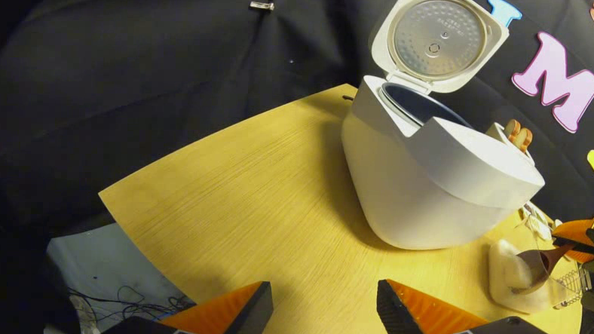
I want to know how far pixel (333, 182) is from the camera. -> approximately 37.3 cm
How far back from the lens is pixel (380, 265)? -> approximately 26.8 cm
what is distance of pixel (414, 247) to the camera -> approximately 25.8 cm
